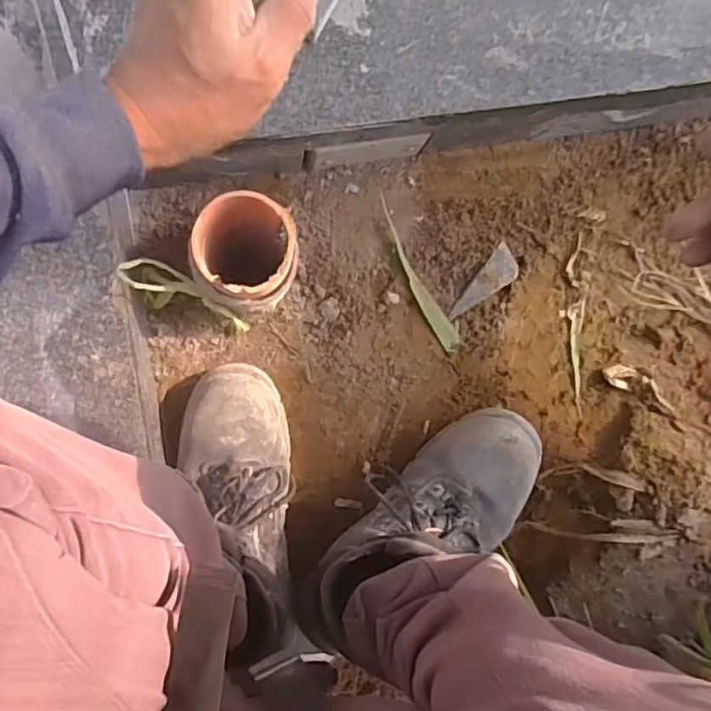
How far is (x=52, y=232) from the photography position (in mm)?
247

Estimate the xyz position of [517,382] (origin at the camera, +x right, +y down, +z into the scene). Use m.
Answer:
(0.170, 0.030, 0.638)

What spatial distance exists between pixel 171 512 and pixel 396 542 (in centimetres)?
18.3

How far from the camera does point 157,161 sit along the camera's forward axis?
0.27 metres

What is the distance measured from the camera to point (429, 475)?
0.57 metres

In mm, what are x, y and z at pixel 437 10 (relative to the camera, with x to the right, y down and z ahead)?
(68, -294, 519)

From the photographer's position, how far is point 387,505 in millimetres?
531

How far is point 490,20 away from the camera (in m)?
0.53

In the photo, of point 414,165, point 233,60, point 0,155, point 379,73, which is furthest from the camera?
point 414,165

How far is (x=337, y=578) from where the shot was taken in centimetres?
49.0

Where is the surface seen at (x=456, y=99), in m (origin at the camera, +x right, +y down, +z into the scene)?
(0.085, -0.220, 0.523)

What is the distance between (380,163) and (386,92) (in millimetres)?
110

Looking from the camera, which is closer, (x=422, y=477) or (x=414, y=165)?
(x=422, y=477)

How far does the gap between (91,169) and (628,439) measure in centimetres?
55.3

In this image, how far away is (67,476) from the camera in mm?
249

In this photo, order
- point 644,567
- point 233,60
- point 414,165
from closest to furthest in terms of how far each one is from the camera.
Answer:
point 233,60 → point 644,567 → point 414,165

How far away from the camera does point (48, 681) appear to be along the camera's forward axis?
222 mm

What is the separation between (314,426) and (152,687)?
0.34 m

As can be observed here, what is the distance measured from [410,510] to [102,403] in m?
0.29

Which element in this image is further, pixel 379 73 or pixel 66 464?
pixel 379 73

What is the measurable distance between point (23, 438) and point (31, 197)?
0.334ft

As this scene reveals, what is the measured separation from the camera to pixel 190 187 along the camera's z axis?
59.5 cm

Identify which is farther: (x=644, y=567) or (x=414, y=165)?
(x=414, y=165)
